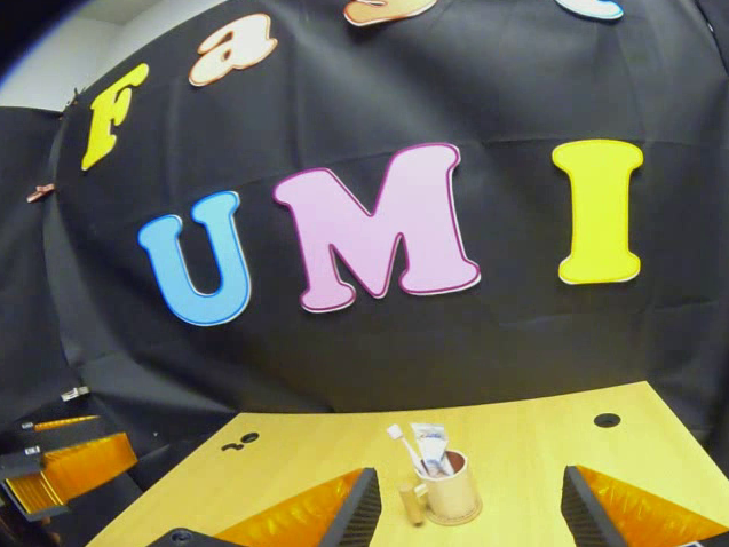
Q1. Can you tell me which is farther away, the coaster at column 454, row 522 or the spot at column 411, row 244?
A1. the spot at column 411, row 244

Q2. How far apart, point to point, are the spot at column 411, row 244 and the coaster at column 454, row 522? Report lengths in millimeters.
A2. 529 mm

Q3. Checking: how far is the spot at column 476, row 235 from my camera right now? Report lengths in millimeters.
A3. 637 mm

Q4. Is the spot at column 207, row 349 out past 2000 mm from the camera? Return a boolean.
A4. false

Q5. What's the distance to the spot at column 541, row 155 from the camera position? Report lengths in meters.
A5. 0.567 m

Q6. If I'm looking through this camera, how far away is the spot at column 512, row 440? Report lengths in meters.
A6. 0.587 m

